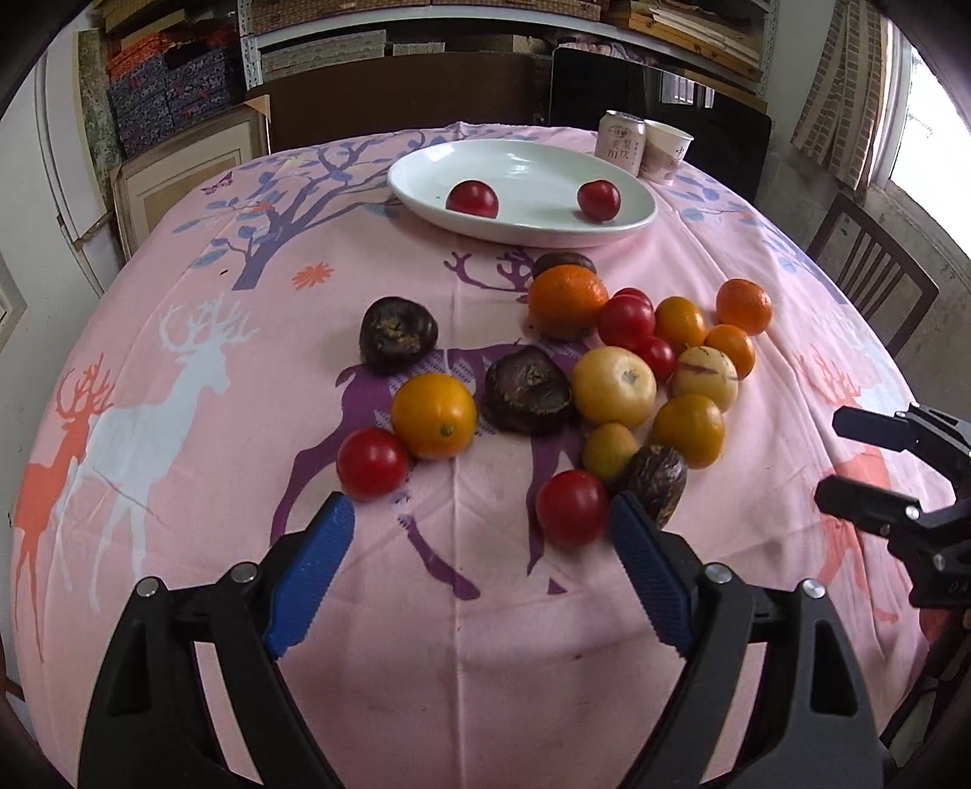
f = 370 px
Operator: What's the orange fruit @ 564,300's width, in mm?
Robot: 39 mm
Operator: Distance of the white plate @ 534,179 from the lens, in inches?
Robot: 14.1 in
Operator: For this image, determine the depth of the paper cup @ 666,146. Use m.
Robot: 0.360 m
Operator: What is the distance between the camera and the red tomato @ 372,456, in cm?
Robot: 14.1 cm
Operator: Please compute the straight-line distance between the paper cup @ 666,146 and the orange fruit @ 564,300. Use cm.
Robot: 38.5 cm
